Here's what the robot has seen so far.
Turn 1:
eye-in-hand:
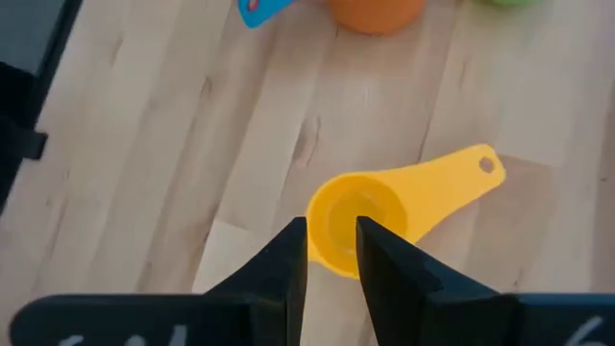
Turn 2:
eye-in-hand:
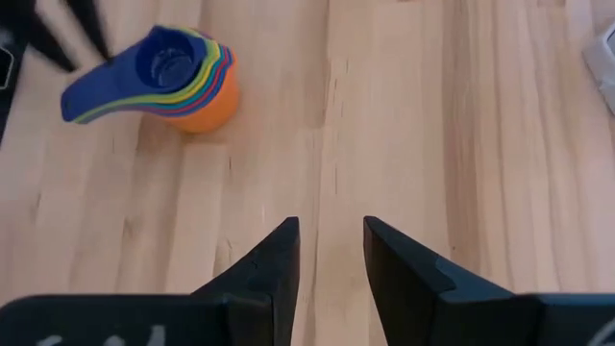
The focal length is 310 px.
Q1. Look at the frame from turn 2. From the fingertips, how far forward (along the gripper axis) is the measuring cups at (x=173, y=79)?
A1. ~6 inches.

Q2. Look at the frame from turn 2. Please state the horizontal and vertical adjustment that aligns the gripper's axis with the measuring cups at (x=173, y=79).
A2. Left 5 inches, up 2 inches.

